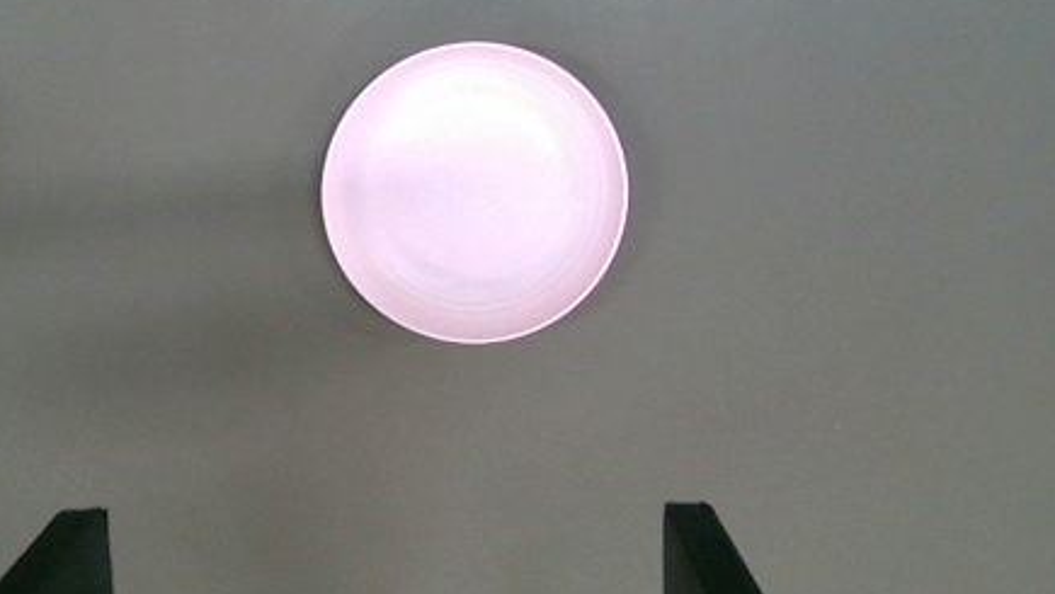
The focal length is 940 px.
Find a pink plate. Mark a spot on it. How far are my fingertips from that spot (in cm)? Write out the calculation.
Where the fingertips would meet: at (387, 522), depth ≈ 16.4 cm
Pink plate: at (474, 190), depth ≈ 61.7 cm
Forward = object depth - fingertip depth = 61.7 - 16.4 = 45.3 cm
Right of the fingertips ≈ 2.7 cm
Down from the fingertips ≈ -5.4 cm
Distance = √(forward² + right² + down²) = √(45.3² + 2.7² + (-5.4)²) = 45.7 cm
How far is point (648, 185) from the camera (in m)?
0.625
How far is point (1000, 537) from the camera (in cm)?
66.8
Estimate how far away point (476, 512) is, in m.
0.664
